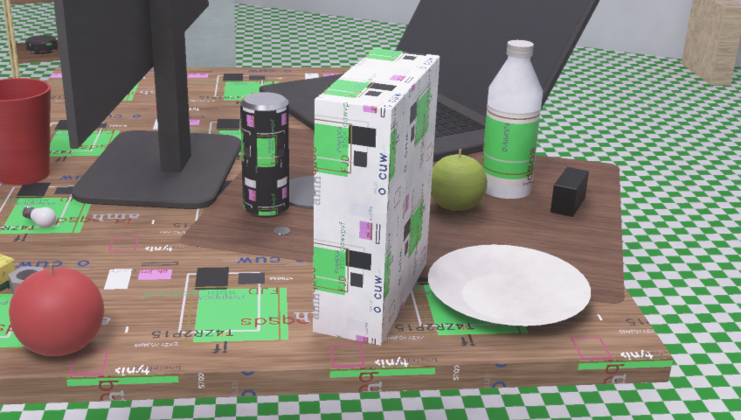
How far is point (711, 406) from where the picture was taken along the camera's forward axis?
1858 mm

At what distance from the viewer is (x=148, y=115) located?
136.4 cm

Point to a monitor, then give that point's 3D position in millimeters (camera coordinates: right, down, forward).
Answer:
(107, 73), at (-262, -135, 938)

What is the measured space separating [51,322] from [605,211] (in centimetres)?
64.5

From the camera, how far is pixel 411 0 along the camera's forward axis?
4455mm

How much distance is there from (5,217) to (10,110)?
125mm

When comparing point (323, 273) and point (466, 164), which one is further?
point (466, 164)

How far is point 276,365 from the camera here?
81.1 cm

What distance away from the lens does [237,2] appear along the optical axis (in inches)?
188.54

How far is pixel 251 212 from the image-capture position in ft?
3.500

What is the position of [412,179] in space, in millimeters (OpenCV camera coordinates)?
(39, -28, 859)

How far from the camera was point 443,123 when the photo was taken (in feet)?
4.370

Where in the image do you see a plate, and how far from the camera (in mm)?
(509, 285), 939 mm

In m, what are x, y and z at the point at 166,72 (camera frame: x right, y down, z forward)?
(-0.238, -0.161, 1.099)

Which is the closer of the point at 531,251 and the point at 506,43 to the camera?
the point at 531,251

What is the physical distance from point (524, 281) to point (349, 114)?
0.972 feet

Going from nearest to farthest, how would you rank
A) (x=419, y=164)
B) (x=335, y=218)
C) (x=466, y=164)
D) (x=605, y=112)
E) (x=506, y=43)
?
(x=335, y=218)
(x=419, y=164)
(x=466, y=164)
(x=506, y=43)
(x=605, y=112)

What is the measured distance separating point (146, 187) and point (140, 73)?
0.140 m

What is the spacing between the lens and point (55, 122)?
1.326 m
